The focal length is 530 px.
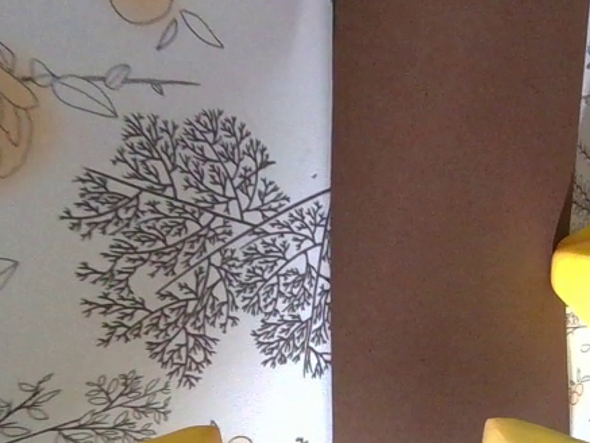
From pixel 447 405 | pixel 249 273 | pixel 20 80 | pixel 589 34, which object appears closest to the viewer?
pixel 20 80

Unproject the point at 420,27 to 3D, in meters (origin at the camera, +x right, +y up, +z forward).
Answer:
(0.035, 0.053, 0.145)

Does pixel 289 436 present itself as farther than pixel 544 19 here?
No

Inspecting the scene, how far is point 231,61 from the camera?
122 mm

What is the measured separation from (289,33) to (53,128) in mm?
57

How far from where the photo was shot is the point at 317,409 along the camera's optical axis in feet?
0.434

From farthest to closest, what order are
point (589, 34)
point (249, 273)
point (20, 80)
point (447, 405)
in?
point (589, 34), point (447, 405), point (249, 273), point (20, 80)

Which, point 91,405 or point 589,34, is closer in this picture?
point 91,405

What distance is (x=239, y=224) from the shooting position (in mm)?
123

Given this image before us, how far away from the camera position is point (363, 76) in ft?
0.449

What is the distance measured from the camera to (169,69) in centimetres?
11.6

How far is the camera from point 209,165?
0.393 feet

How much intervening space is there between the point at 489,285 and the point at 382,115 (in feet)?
0.208

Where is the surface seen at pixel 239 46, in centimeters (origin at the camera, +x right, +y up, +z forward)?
(-1.2, 3.9, 12.2)

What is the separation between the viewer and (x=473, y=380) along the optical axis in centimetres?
15.6

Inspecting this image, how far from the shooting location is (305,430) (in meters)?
0.131

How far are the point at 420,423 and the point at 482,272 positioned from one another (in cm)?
4.9

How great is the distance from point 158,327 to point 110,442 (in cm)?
2.6

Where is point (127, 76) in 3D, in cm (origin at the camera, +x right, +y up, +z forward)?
(-3.4, 2.9, 11.2)

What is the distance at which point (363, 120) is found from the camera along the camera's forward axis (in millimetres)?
137

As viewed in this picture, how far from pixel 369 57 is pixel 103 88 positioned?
66mm

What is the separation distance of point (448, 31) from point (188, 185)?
0.087 m

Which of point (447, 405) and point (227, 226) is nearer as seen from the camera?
point (227, 226)
